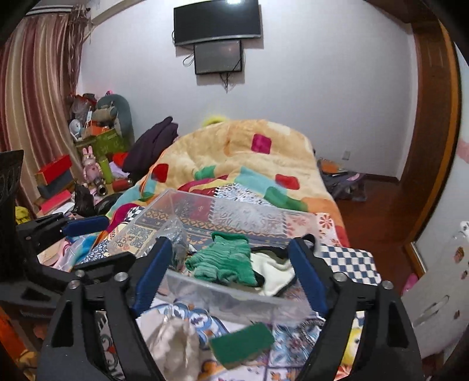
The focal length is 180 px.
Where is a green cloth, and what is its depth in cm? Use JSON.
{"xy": [225, 262], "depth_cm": 19.7}
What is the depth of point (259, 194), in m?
0.476
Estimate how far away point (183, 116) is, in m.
1.531
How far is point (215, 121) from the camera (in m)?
1.514
